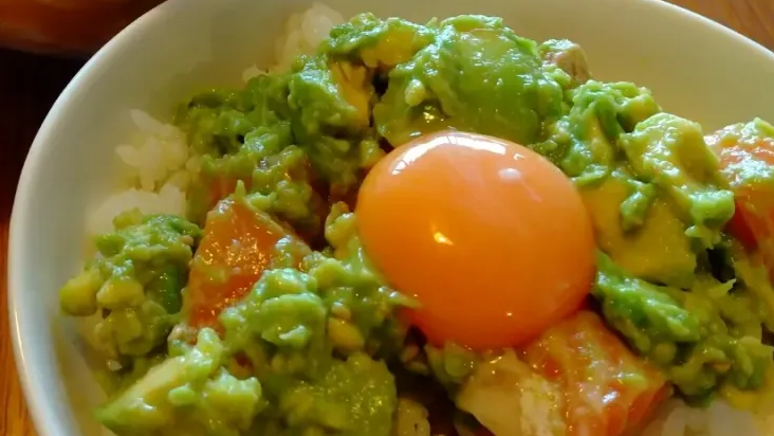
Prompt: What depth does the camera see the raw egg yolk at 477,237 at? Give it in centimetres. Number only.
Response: 22.5

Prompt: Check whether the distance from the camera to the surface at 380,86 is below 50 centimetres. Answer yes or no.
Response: Yes

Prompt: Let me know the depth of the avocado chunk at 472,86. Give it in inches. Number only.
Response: 9.5

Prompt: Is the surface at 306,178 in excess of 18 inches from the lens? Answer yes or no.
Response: No

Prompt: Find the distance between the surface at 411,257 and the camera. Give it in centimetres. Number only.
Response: 22.6

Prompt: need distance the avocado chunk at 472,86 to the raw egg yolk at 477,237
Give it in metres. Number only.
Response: 0.029

